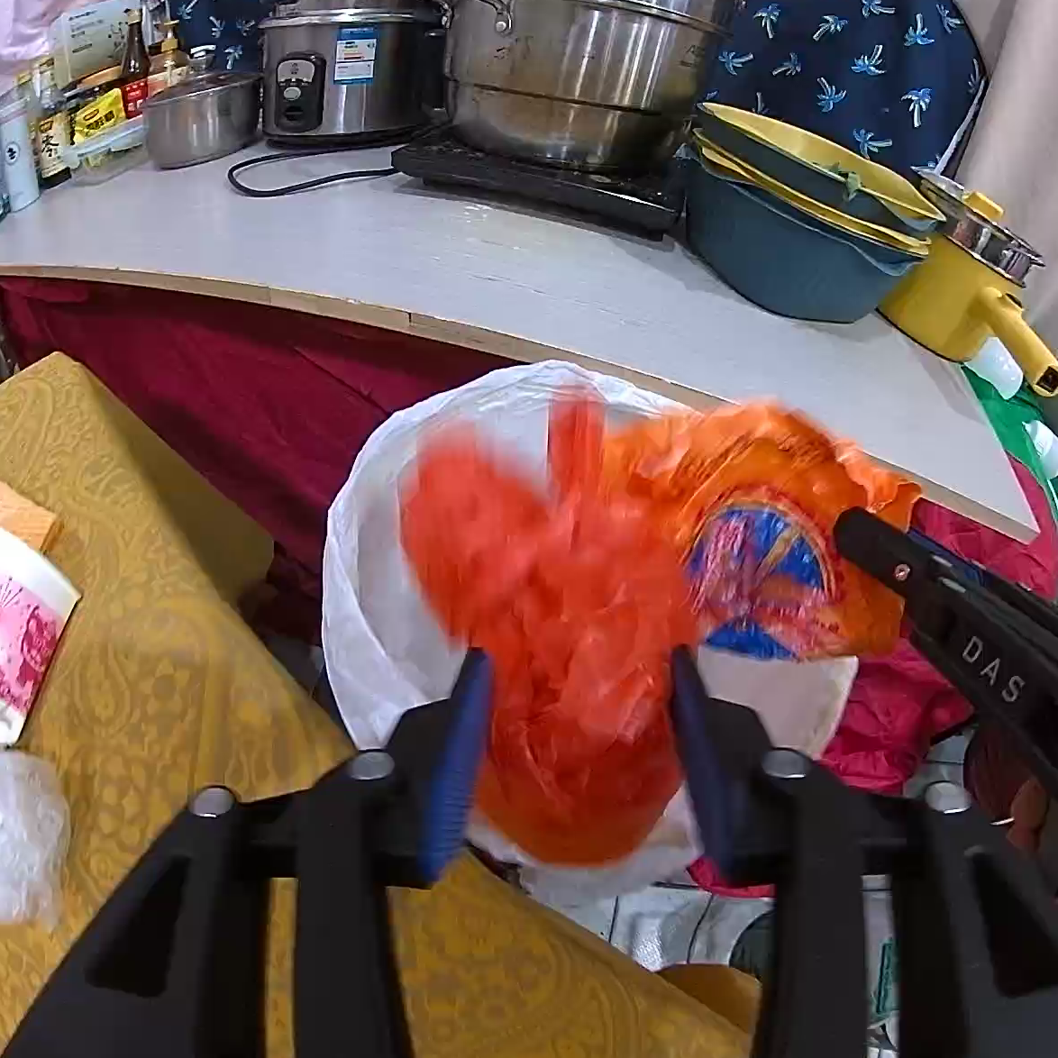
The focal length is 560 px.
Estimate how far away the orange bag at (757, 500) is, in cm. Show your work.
True size ≈ 9.0 cm
Edges: (735, 652), (771, 405)
Size in the image = √((771 - 735)² + (652 - 405)²) = 250 px
Distance from the camera = focal length × true size / size in the image = 560 × 9.0 / 250 = 20.2 cm
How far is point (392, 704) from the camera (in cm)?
18.1
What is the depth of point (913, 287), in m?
0.455
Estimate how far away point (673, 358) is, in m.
0.346
